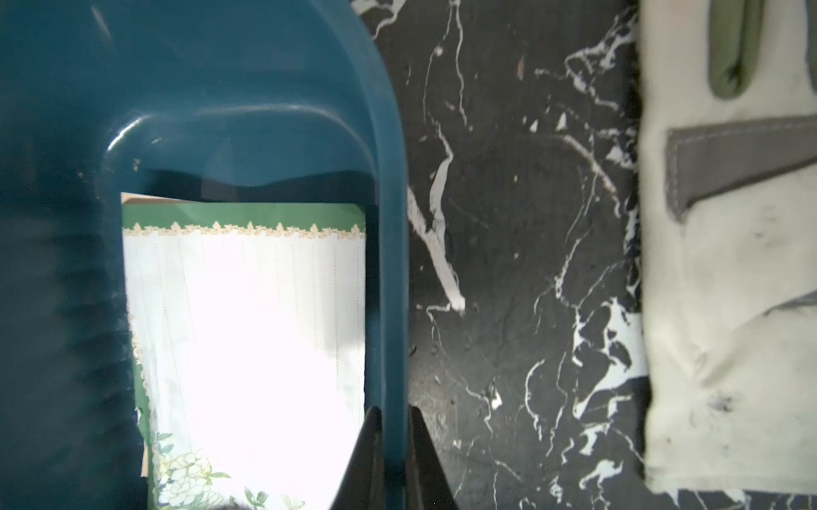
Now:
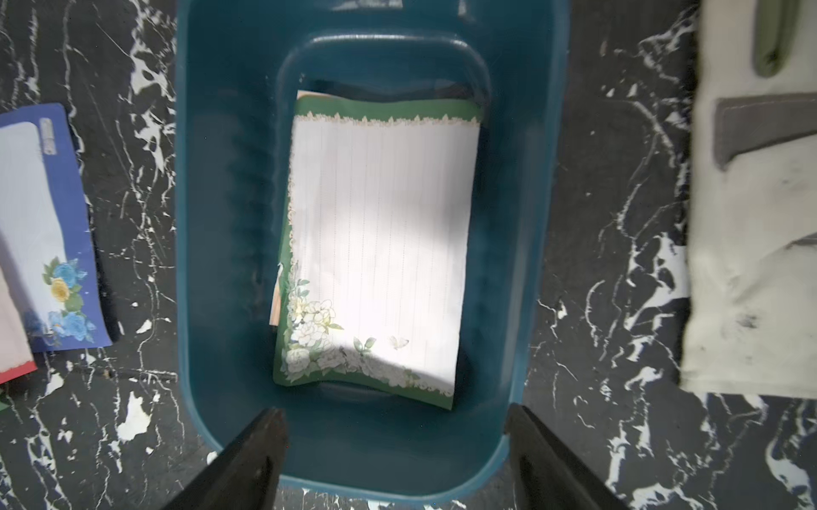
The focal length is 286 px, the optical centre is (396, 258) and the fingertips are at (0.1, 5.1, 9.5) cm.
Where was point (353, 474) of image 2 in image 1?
out of view
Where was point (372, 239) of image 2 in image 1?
[244, 373]
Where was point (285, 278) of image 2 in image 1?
[147, 424]
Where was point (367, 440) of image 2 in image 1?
out of view
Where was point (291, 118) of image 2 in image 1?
[120, 228]
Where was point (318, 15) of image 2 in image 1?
[129, 82]
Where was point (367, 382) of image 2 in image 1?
out of view
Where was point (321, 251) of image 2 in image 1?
[182, 395]
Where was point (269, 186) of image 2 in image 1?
[106, 310]
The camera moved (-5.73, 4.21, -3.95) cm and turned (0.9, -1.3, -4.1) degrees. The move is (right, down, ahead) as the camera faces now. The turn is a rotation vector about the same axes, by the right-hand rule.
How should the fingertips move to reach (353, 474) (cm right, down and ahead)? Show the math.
In image 1: out of view, so can't triangulate
Depth by eye ~ 15.0 cm
Right of the camera ~ -2.3 cm
Down from the camera ~ 10.6 cm
Offset = (right, down, depth) - fingertips = (-2.3, 10.6, 15.0) - (0.1, 5.1, 9.5) = (-2.4, 5.5, 5.5) cm
Between the fingers? no
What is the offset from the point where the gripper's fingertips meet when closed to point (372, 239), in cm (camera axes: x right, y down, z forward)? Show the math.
In image 1: (244, 373)
Lens distortion: small
Without the rotation = (244, 373) rotated by (-0.9, 1.3, 4.1) degrees = (243, 366)
Disparity in x = 243 - 372 = -129 px
Pixels from centre = 243 - 396 = -153 px
Depth = (focal length * move right - pixels from centre * move ahead) / disparity = (286 * (-5.73) - (-153) * (-3.95)) / (-129) = (-1638.78 - 604.35) / (-129) = -2243.13 / (-129) = 17.4 cm
Right of the camera = (x - centre x) * depth / focal length = (372 - 396) * 17.4 / 286 = -1.5 cm
Down from the camera = (y - centre y) * depth / focal length = (239 - 258) * 17.4 / 286 = -1.2 cm
Offset = (right, down, depth) - fingertips = (-1.5, -1.2, 17.4) - (0.1, 5.1, 9.5) = (-1.6, -6.3, 7.9) cm
Between the fingers? no
